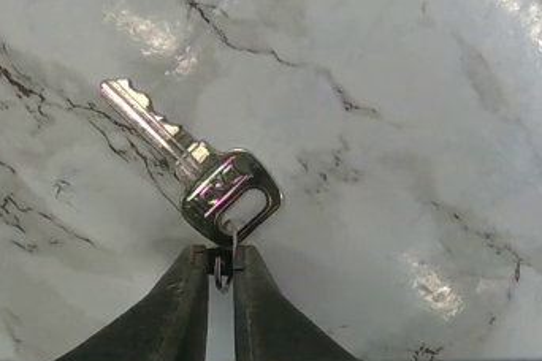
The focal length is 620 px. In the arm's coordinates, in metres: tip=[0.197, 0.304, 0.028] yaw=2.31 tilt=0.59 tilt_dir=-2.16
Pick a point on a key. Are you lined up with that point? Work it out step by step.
Key: pixel (214, 174)
Spot straight below the gripper: (230, 237)
Offset right in the picture ≈ -0.004 m
Offset up in the picture ≈ 0.017 m
Picture right, in the arm's axes = (cos(yaw), sin(yaw)) = (cos(2.31), sin(2.31)) = (-0.674, 0.739)
Picture up, in the arm's axes = (-sin(yaw), cos(yaw)) = (-0.739, -0.674)
Move = offset right × picture right + offset up × picture up = -0.004 × (-0.674, 0.739) + 0.017 × (-0.739, -0.674) = (-0.010, -0.014) m
Goal = tip + move = (0.197, 0.304) + (-0.010, -0.014) = (0.187, 0.290) m
Distance to move = √((-0.010)² + (-0.014)²) = 0.017 m
Lined up (within 0.02 m)? 0.017 < 0.02, so yes
